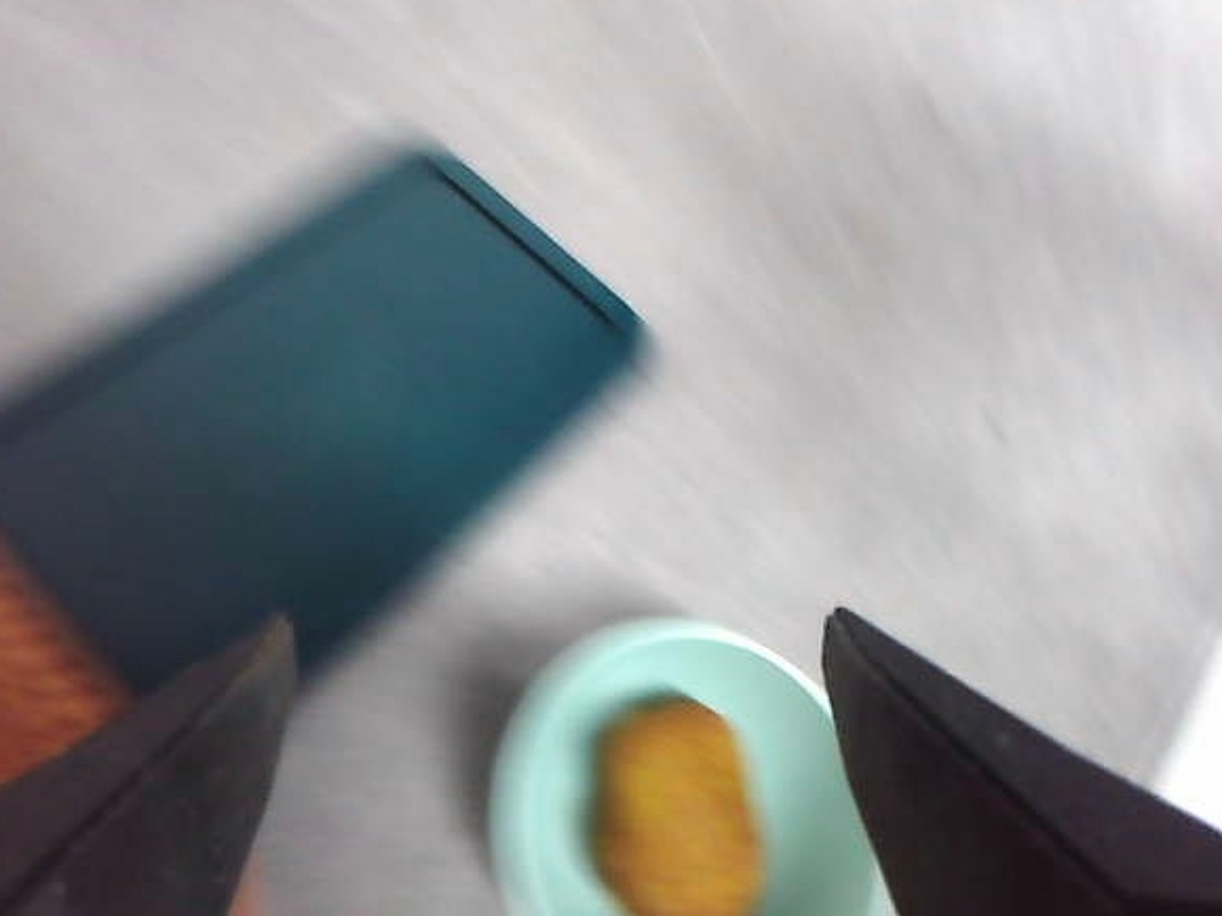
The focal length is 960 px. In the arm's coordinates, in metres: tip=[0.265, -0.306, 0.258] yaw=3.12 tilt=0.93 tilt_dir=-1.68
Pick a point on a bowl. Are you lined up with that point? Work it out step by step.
Bowl: pixel (815, 851)
Where the gripper would land if it went straight down: (480, 878)
Offset right in the picture: about 0.109 m
Offset up in the picture: about 0.006 m
Picture right, in the arm's axes = (cos(yaw), sin(yaw)) = (cos(3.12), sin(3.12)) = (-1.000, 0.022)
Picture up, in the arm's axes = (-sin(yaw), cos(yaw)) = (-0.022, -1.000)
Move = offset right * picture right + offset up * picture up = 0.109 * (-1.000, 0.022) + 0.006 * (-0.022, -1.000) = (-0.109, -0.004) m
New position = tip + move = (0.265, -0.306) + (-0.109, -0.004) = (0.156, -0.310) m
Length of the move = sqrt((-0.109)^2 + (-0.004)^2) = 0.109 m
Lined up (within 0.02 m)? 0.109 >= 0.02, so no
